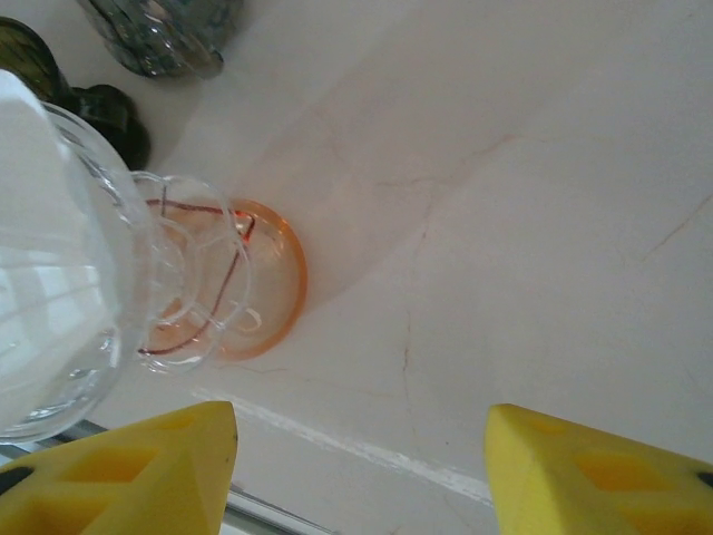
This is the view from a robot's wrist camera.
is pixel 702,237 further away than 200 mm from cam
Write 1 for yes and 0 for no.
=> 1
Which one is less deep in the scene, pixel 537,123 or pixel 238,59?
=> pixel 537,123
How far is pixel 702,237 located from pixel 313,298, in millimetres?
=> 224
